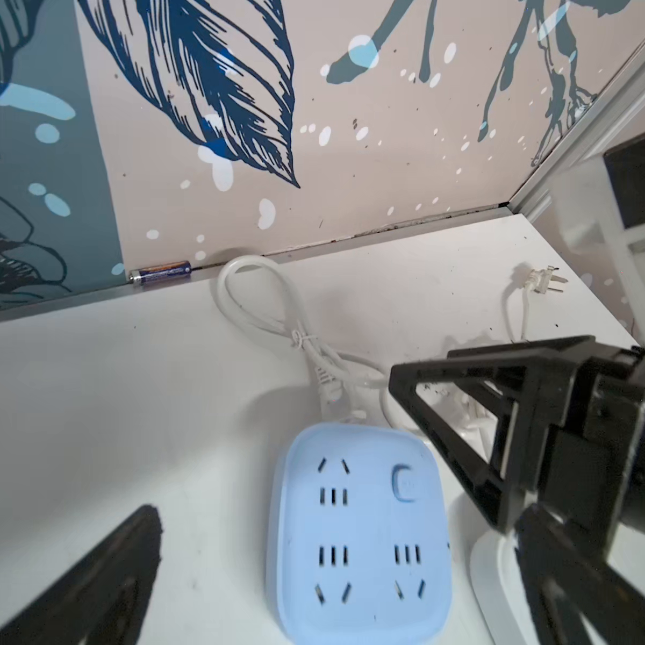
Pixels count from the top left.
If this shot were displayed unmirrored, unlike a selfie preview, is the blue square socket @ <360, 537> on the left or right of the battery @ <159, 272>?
right
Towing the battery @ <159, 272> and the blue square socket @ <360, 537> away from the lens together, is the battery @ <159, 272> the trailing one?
no
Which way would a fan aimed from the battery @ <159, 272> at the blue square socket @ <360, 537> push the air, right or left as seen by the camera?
right
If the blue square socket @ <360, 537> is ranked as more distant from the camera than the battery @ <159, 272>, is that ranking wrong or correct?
wrong
